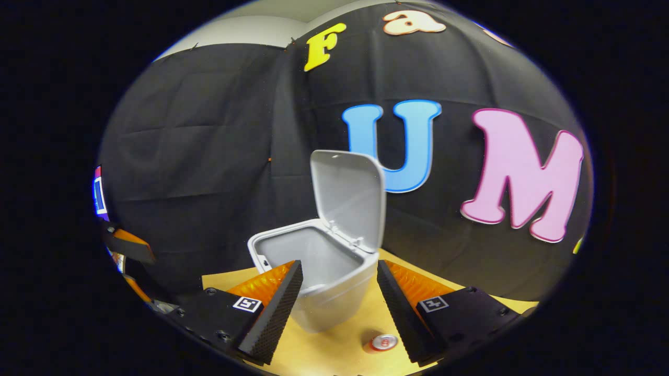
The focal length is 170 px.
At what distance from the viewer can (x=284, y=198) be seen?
850 millimetres

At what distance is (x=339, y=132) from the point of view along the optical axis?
0.680 metres

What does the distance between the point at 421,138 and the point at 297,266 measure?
449mm

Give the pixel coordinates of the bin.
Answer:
(318,271)

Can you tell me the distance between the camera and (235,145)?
0.744 meters

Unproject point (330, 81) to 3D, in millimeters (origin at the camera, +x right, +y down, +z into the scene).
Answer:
(-26, -586, 616)

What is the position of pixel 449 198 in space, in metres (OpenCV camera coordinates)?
(0.305, 0.020, 0.373)

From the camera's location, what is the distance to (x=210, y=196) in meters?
0.722

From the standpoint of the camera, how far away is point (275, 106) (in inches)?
33.27

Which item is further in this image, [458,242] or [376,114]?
[376,114]

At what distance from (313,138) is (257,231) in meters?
0.686

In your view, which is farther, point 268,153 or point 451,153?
point 268,153

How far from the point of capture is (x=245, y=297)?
67 mm

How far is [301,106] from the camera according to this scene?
0.870m

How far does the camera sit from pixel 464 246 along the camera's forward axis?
0.346m

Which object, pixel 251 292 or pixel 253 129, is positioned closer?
pixel 251 292

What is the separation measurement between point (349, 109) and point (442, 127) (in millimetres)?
377

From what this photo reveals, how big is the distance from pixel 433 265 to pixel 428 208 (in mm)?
237
